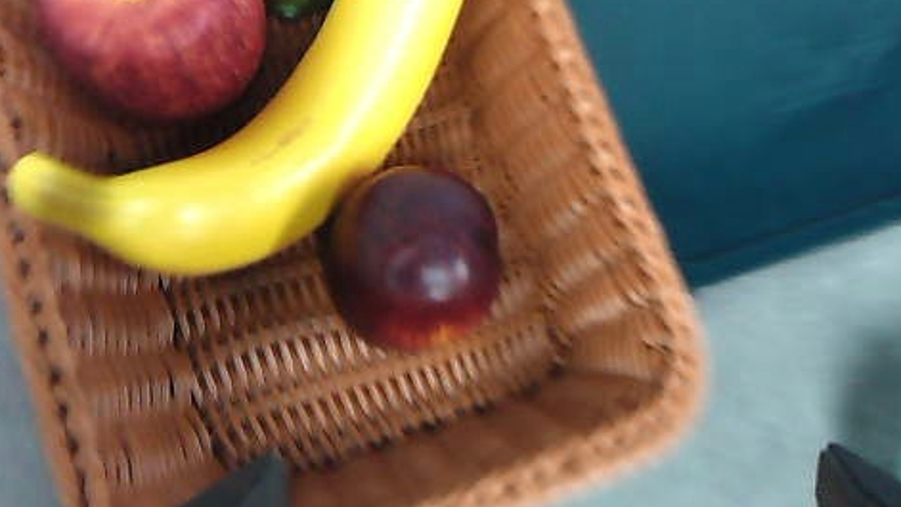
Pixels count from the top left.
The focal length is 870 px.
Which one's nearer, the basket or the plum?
the plum
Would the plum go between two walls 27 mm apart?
no
